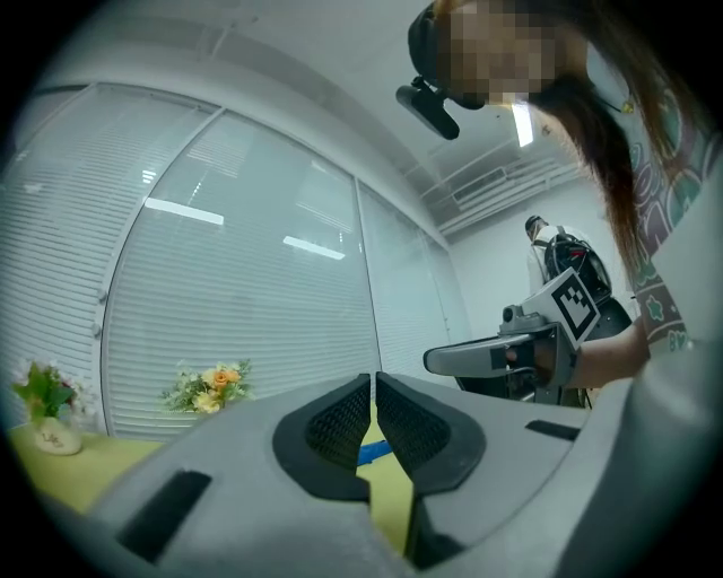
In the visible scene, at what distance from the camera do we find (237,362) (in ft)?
1.36

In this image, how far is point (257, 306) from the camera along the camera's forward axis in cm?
52.2

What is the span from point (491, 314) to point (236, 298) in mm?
2790

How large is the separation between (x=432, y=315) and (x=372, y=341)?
822 mm

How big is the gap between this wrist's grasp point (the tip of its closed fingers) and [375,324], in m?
0.81

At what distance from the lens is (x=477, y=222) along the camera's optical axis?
8.629 ft

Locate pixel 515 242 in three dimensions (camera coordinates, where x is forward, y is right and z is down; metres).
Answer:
(2.095, 2.284, -0.717)

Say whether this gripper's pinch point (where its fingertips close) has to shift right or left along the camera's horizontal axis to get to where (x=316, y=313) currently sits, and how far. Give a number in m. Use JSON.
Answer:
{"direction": "left", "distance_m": 0.216}

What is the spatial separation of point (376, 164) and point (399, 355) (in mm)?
1998

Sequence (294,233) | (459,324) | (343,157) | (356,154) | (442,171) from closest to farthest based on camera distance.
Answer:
(294,233) → (343,157) → (356,154) → (459,324) → (442,171)

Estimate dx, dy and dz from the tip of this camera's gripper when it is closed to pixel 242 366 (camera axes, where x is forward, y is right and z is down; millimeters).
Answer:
(297, -372, 174)

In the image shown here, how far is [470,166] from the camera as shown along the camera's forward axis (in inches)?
83.14

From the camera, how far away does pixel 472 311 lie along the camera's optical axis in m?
2.35

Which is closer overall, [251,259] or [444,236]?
[251,259]

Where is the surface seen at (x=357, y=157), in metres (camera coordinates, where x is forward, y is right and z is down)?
(1.443, -0.097, -1.298)

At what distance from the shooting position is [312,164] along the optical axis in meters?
0.95

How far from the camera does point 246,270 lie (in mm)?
525

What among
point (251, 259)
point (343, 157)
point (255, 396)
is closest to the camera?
point (255, 396)

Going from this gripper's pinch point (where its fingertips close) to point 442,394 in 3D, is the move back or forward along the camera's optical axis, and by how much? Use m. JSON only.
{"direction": "back", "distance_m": 0.036}

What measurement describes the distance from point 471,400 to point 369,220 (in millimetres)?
1276

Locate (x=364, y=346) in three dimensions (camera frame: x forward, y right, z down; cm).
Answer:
(81.1, -1.5, 28.3)

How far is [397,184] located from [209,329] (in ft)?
7.54

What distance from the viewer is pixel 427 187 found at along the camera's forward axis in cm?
252.3

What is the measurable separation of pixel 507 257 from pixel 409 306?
6.995 ft

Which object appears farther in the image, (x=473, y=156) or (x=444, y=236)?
(x=444, y=236)

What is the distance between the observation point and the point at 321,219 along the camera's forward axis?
860 millimetres

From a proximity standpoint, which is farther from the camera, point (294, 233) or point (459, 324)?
point (459, 324)
